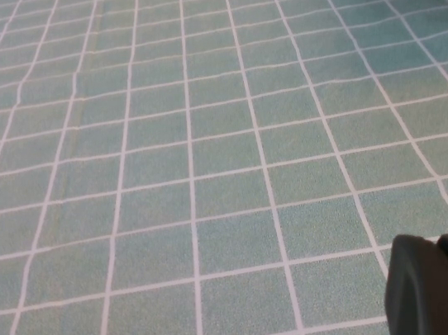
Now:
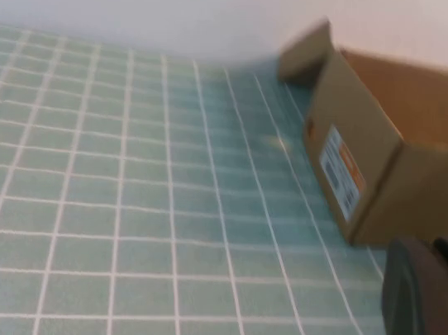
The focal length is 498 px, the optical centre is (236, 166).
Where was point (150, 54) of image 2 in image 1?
out of view
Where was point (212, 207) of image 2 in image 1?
[344, 46]
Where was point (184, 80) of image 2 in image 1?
out of view
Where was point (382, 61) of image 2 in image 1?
out of view
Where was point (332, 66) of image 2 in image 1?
out of view
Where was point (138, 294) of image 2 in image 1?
[288, 141]
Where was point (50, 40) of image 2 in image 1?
out of view
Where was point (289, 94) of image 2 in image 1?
out of view
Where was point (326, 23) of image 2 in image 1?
out of view
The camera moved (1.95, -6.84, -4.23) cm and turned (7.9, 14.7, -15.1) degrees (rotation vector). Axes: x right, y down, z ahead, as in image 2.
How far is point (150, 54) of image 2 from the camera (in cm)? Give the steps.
Match in image 1: out of view, so can't triangulate
Depth ≈ 72.7 cm
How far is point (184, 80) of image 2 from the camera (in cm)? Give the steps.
Match in image 1: out of view, so can't triangulate
Depth ≈ 68.2 cm
